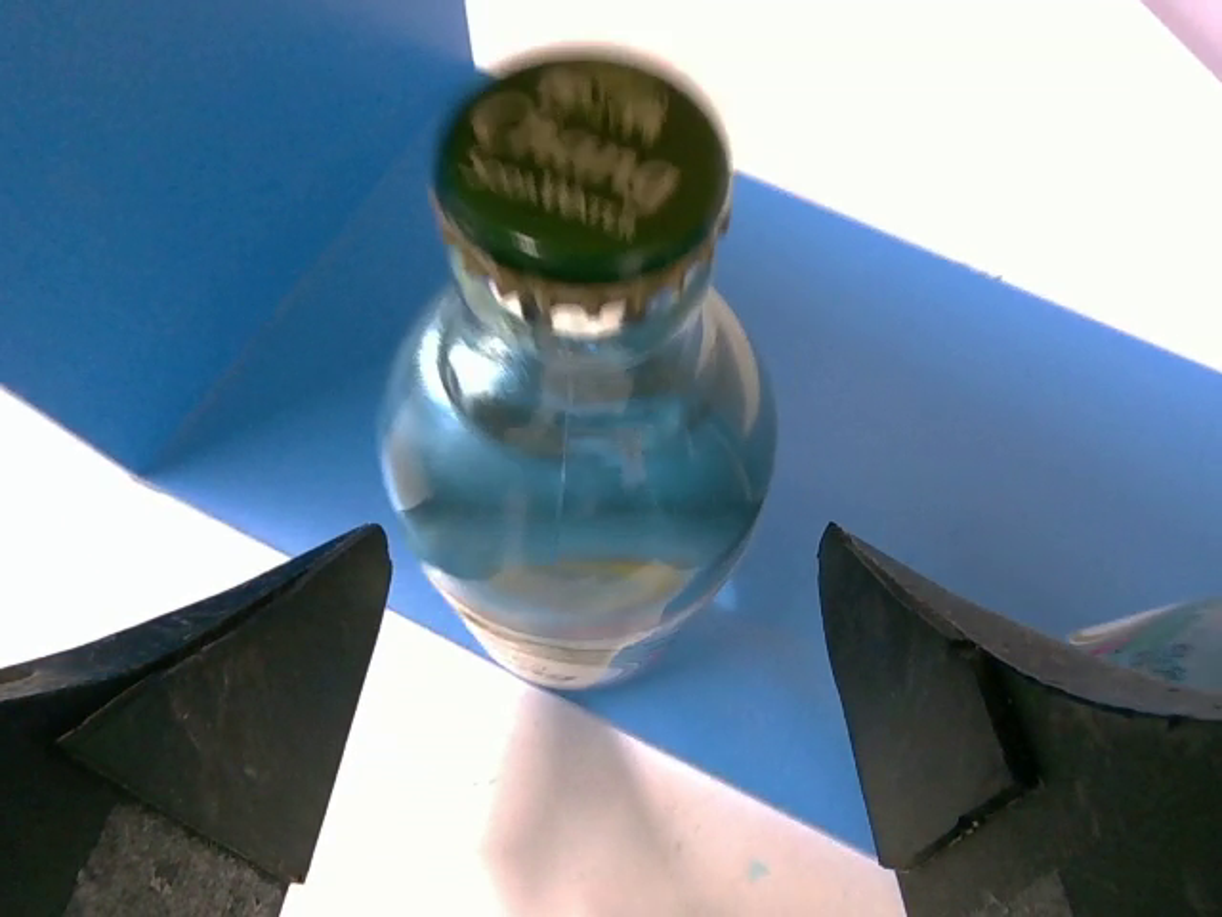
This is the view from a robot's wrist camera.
The green cap near (x=583, y=170) is approximately 2.5 centimeters in width.
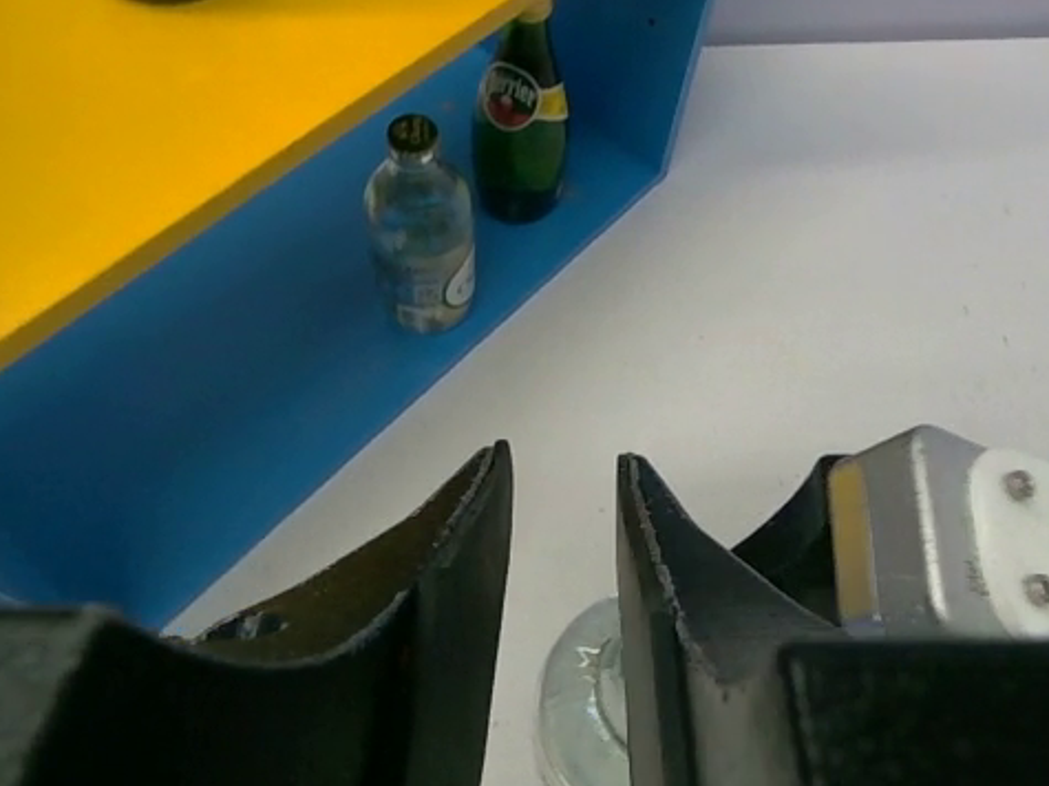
The soda bottle near (x=416, y=195) is approximately 5.9 centimeters in width.
